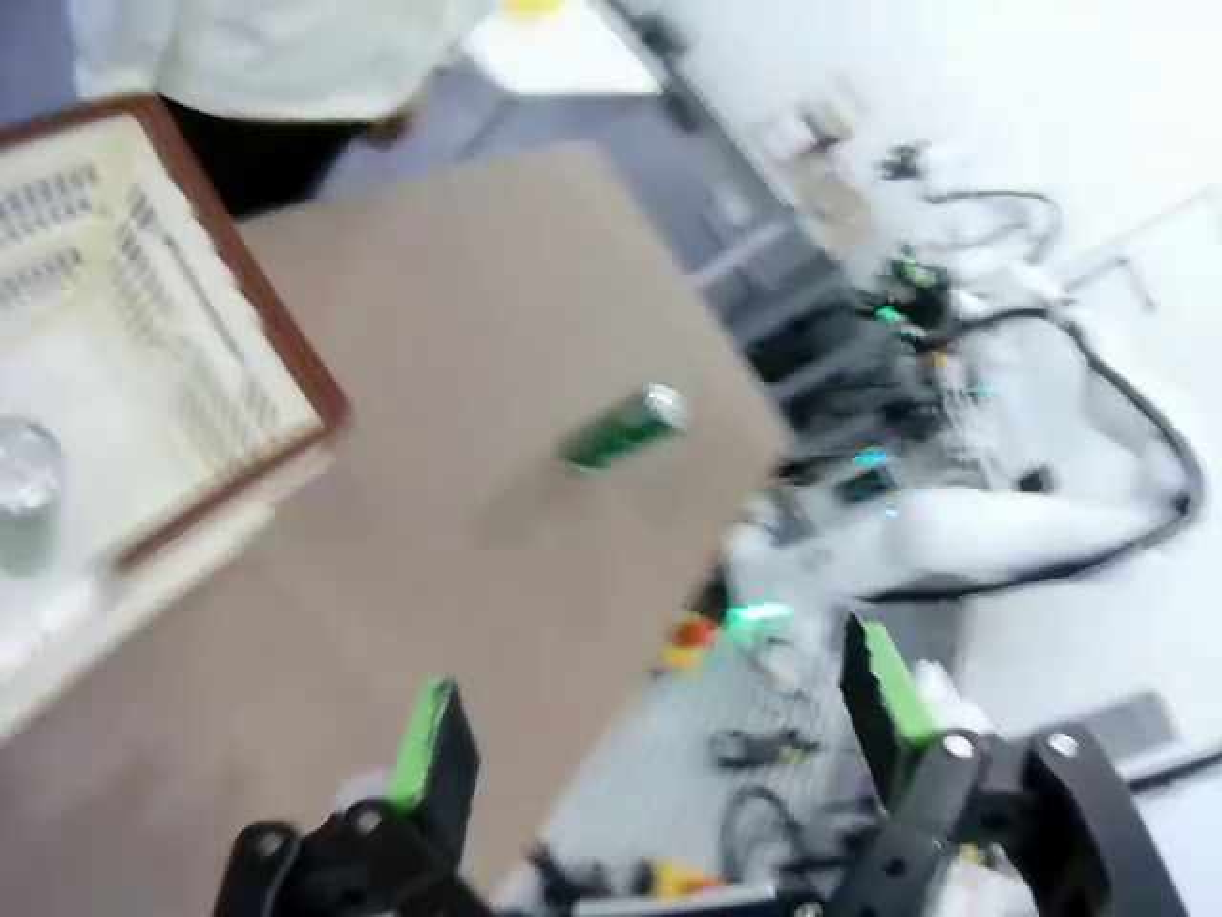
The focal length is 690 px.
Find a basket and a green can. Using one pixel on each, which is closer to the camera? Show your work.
Basket: pixel (228, 308), depth ≈ 32.4 cm
Green can: pixel (625, 426), depth ≈ 67.3 cm
Depths: 32.4 < 67.3
Closer: basket
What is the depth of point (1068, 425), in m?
2.58
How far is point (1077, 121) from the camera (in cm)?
310.2
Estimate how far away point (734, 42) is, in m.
3.88
